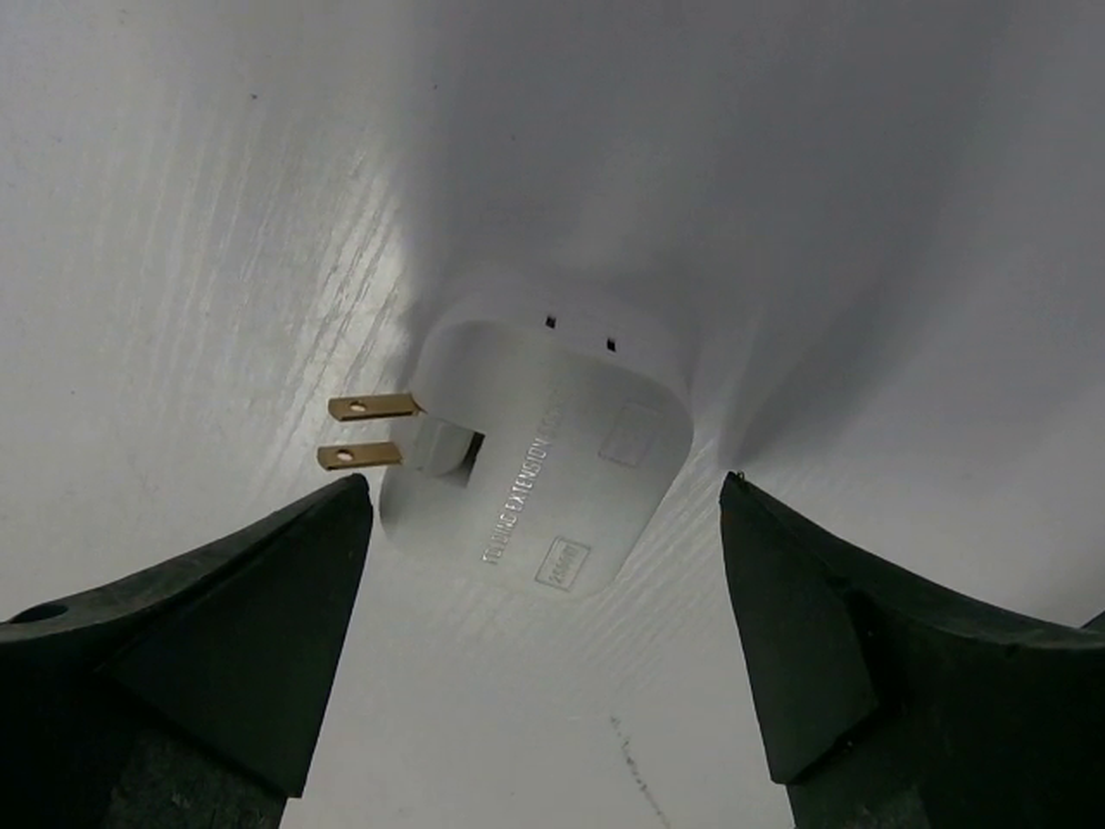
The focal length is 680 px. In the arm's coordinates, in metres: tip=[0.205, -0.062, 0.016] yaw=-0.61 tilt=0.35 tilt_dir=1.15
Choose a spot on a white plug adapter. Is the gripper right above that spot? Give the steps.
White plug adapter: pixel (539, 449)
Spot straight below the gripper: (541, 495)
Error right in the picture ≈ 0.001 m
Error up in the picture ≈ 0.018 m
Picture right, in the arm's axes = (cos(yaw), sin(yaw)) = (cos(-0.61), sin(-0.61)) = (0.820, -0.573)
Picture up, in the arm's axes = (-sin(yaw), cos(yaw)) = (0.573, 0.820)
Move = error right × picture right + error up × picture up = 0.001 × (0.820, -0.573) + 0.018 × (0.573, 0.820) = (0.011, 0.014) m
Goal = tip + move = (0.205, -0.062) + (0.011, 0.014) = (0.216, -0.048) m
Length of the move = √(0.011² + 0.014²) = 0.018 m
Lined up (within 0.02 m)? 0.018 < 0.02, so yes
